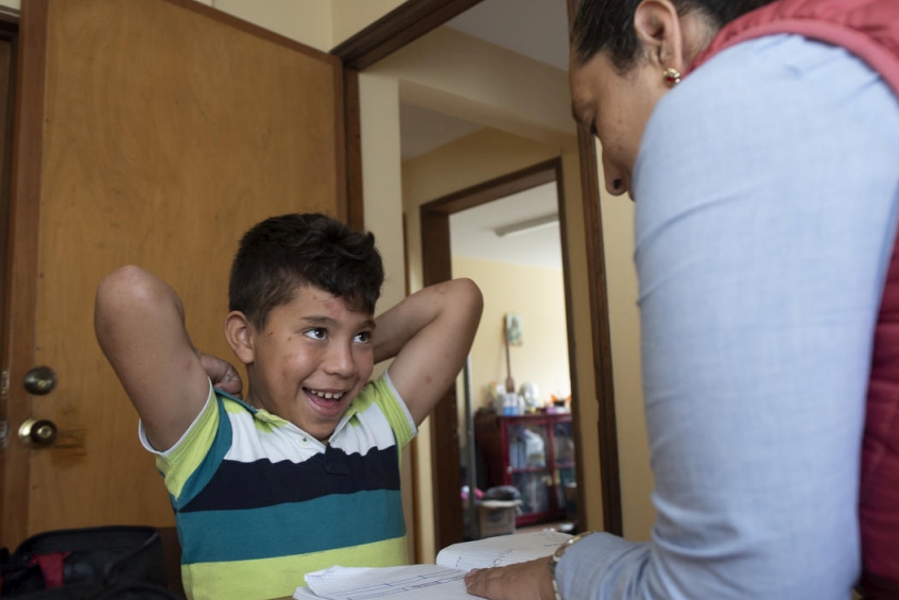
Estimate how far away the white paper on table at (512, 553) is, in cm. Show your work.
Opposite edges: (435, 561), (571, 538)
Physical size ~ 16.5 cm
Apparent size = sqrt((571 - 435)**2 + (561 - 538)**2) = 138 px
Focal length ~ 770 px
Distance = focal length * physical size / apparent size = 770 * 16.5 / 138 = 92.1 cm
